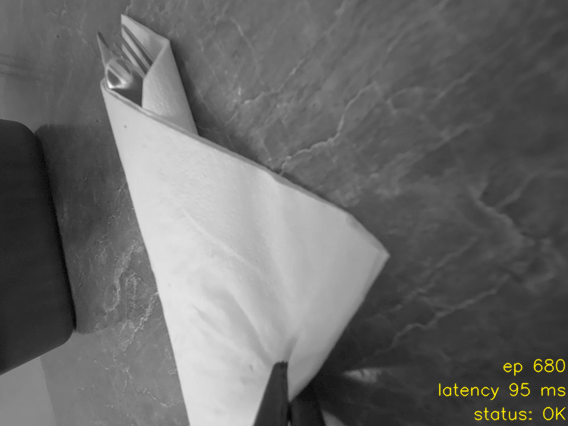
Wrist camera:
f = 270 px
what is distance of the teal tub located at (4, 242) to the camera Close to 23.8 cm.
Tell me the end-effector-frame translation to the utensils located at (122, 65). I'd say 7.4 cm left, 9.2 cm up and 8.0 cm forward.
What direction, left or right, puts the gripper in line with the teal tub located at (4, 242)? Left, judging by the image.
